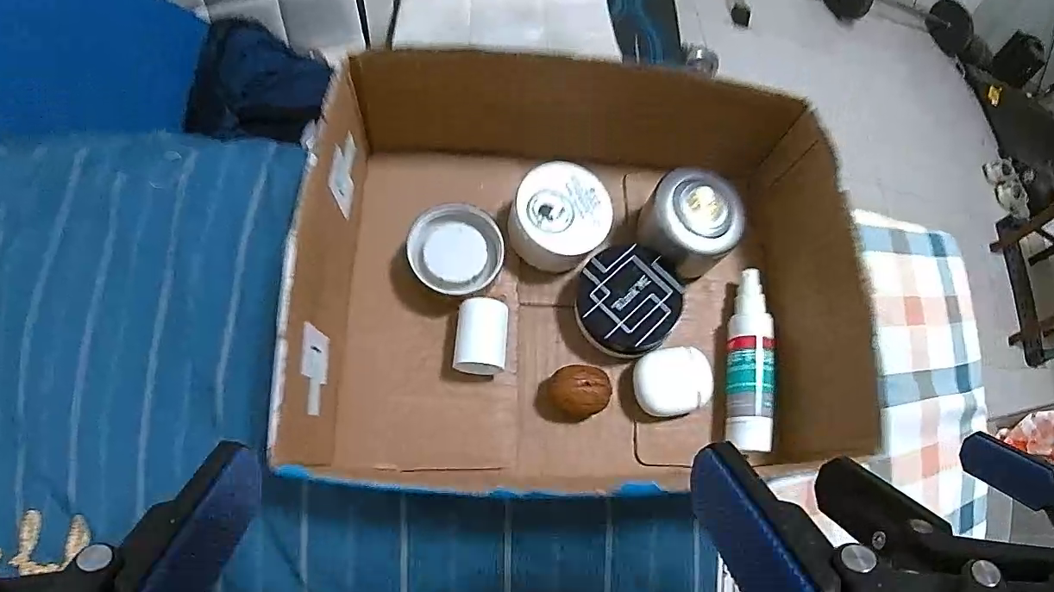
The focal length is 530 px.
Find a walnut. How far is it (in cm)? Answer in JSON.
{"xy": [580, 393], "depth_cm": 31.4}
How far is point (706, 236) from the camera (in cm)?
32.1
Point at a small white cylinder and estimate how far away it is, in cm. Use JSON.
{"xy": [480, 335], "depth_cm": 32.2}
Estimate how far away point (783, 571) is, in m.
0.07
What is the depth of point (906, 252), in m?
0.39
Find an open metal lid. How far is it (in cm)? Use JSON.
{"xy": [454, 251], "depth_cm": 34.2}
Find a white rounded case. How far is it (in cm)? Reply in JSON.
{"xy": [673, 383], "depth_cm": 31.9}
